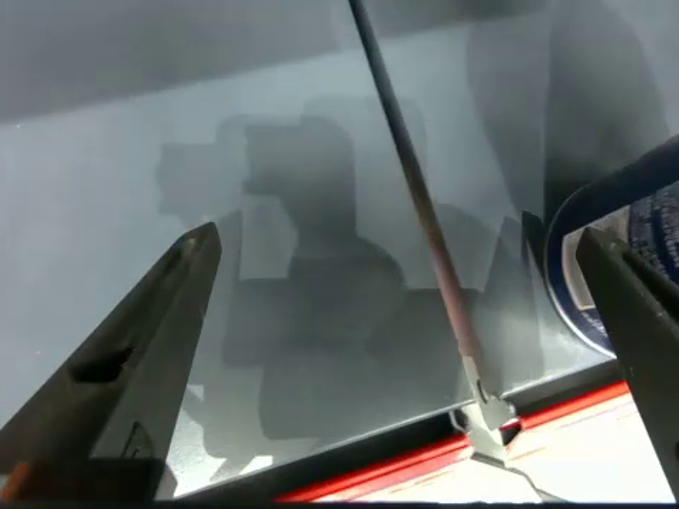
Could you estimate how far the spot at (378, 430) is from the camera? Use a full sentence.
The spot at (378, 430) appears at a camera distance of 0.14 m.

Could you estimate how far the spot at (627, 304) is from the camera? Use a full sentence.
The spot at (627, 304) appears at a camera distance of 0.10 m.

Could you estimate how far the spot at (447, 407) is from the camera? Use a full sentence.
The spot at (447, 407) appears at a camera distance of 0.14 m.

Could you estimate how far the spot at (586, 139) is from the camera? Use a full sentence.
The spot at (586, 139) appears at a camera distance of 0.16 m.

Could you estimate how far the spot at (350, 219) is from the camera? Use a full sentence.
The spot at (350, 219) appears at a camera distance of 0.16 m.

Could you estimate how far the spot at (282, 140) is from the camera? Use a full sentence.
The spot at (282, 140) appears at a camera distance of 0.16 m.

